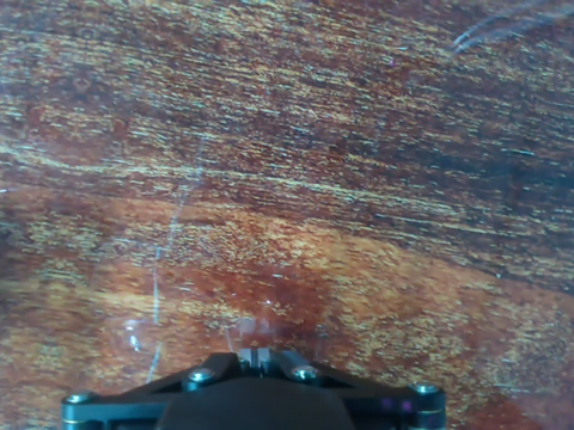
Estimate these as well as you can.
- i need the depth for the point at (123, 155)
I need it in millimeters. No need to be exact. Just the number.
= 251
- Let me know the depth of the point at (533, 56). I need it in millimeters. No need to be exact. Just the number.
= 266
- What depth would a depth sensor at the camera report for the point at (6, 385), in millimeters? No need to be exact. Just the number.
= 257
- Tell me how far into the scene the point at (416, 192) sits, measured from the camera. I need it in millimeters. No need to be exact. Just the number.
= 268
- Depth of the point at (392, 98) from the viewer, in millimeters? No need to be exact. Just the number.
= 261
